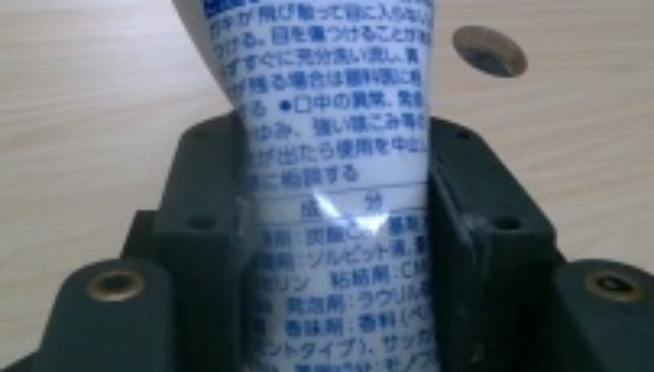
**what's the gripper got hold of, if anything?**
it's got a white tube with japanese writing between its jaws.

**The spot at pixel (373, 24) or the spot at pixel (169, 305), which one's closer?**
The spot at pixel (169, 305)

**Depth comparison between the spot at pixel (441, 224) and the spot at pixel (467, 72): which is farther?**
The spot at pixel (467, 72)

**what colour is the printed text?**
the printed text is blue.

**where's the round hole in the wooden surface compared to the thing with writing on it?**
to the right of it

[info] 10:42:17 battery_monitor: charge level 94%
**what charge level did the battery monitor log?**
it logged a charge level of 94%.

